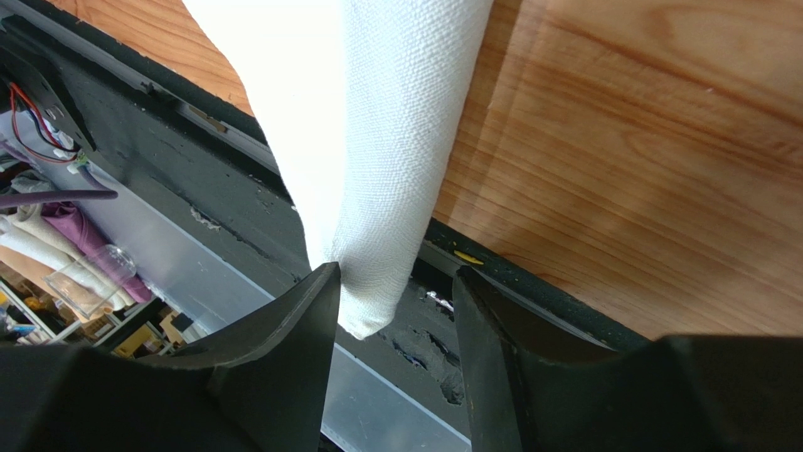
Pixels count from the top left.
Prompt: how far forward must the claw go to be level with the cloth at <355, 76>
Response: The axial distance from the jaws to the cloth at <355, 76> is 8 millimeters.

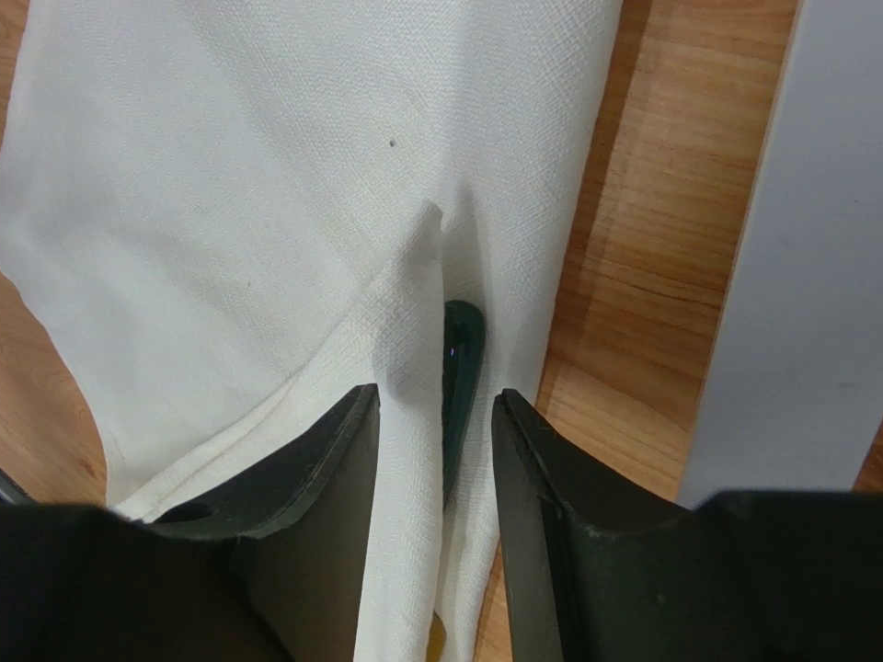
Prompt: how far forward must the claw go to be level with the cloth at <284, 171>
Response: The axial distance from the jaws to the cloth at <284, 171> is 73 millimeters.

